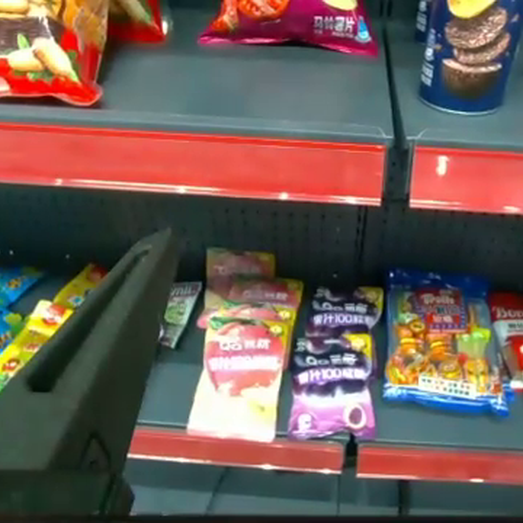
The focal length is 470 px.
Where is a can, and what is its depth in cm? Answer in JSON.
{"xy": [475, 26], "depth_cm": 30.9}
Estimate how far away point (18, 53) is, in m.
0.323
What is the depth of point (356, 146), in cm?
30.4
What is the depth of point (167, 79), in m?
0.371
